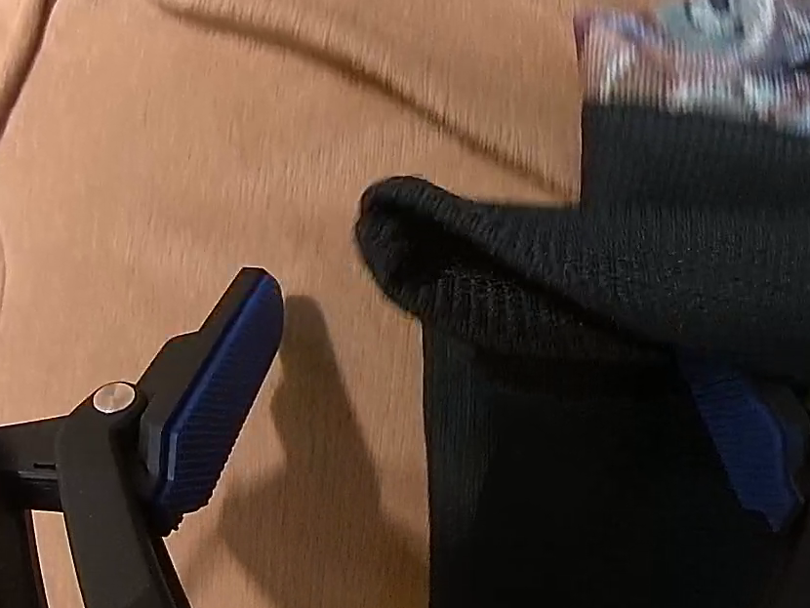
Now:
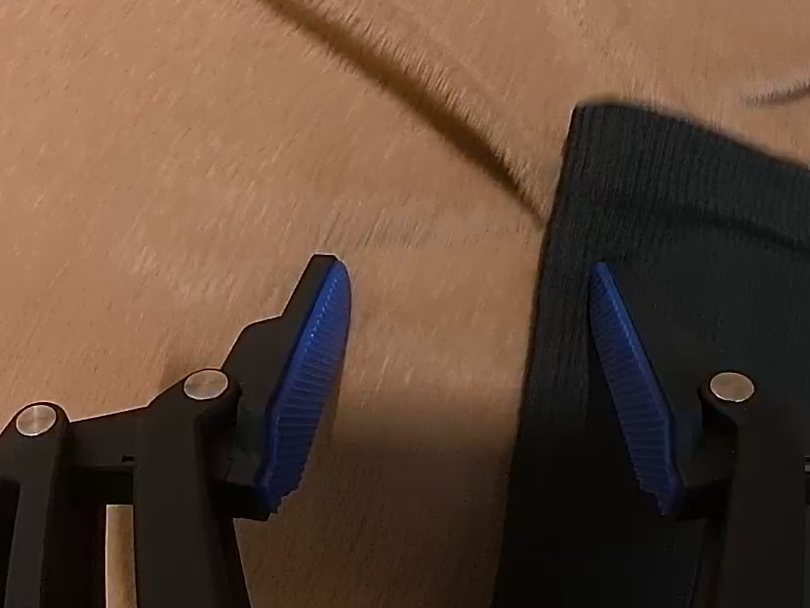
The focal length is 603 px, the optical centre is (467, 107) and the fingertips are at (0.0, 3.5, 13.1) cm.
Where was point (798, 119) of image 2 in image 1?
out of view
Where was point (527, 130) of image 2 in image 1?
[417, 40]
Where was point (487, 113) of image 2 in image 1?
[376, 44]
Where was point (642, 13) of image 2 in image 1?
out of view
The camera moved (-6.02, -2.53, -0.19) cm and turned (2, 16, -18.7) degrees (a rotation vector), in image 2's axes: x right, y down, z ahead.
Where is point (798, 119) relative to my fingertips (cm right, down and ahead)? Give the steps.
In image 1: out of view, so can't triangulate
Depth by eye ≈ 16.8 cm
Right of the camera ≈ 10.4 cm
Down from the camera ≈ 0.4 cm
Offset = (right, down, depth) - fingertips = (10.4, 0.4, 16.8) - (0.0, 3.5, 13.1) = (10.4, -3.1, 3.7) cm
Between the fingers? no
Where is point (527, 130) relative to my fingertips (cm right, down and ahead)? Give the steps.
In image 1: (417, 40)
Lens distortion: small
With the camera's turn undone = (417, 40) rotated by (-2, -16, 18.7) degrees = (265, 16)
Parallax in x = 265 - 527 = -262 px
Pixels from centre = 265 - 467 = -202 px
Depth = (focal length · move right - pixels from centre · move ahead) / parallax = (603 · (-6.02) - (-202) · (-0.19)) / (-262) = (-3630.06 - 38.38) / (-262) = -3668.44 / (-262) = 14.0 cm
Right of the camera = (x - centre x) · depth / focal length = (527 - 467) · 14.0 / 603 = 1.4 cm
Down from the camera = (y - centre y) · depth / focal length = (130 - 107) · 14.0 / 603 = 0.5 cm
Offset = (right, down, depth) - fingertips = (1.4, 0.5, 14.0) - (0.0, 3.5, 13.1) = (1.4, -3.0, 0.9) cm
Between the fingers? no
